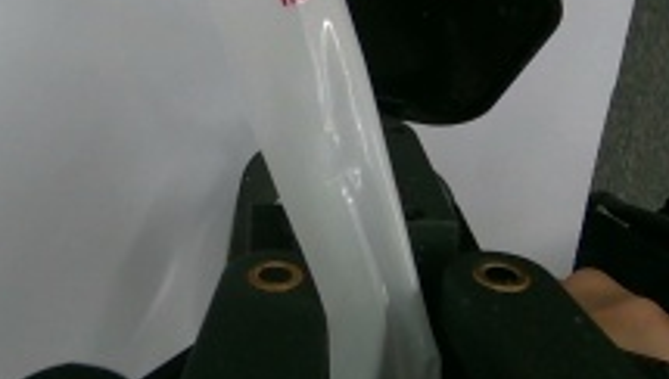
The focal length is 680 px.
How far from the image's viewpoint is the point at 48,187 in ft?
0.941

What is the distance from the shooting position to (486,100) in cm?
21.3

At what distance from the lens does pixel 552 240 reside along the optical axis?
33.0cm

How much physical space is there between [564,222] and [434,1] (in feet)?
0.625

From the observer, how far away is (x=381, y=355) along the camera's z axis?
3.09 inches

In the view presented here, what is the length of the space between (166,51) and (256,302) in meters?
0.262

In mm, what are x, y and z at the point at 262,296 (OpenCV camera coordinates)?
(-8, 11, 73)

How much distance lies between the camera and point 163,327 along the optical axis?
284 millimetres

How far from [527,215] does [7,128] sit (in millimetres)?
243

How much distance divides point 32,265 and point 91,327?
36mm

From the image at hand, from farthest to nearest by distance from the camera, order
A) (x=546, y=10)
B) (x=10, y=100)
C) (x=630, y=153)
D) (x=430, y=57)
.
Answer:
(x=630, y=153), (x=10, y=100), (x=430, y=57), (x=546, y=10)

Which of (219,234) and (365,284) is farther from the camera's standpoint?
(219,234)

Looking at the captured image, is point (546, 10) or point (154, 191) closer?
point (546, 10)

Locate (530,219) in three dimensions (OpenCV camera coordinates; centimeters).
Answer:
(9.2, 1.3, 33.0)

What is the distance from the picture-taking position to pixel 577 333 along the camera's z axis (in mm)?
68

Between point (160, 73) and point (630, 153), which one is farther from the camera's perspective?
point (630, 153)

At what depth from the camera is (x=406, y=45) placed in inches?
7.63

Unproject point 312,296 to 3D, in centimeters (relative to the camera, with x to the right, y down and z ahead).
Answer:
(-0.2, 1.1, 7.4)

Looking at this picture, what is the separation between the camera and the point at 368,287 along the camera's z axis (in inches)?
3.10

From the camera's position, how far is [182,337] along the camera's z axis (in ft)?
0.935

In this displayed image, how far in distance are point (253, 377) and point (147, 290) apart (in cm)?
23.7

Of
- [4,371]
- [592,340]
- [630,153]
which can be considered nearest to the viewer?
[592,340]

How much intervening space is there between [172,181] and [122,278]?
0.153ft
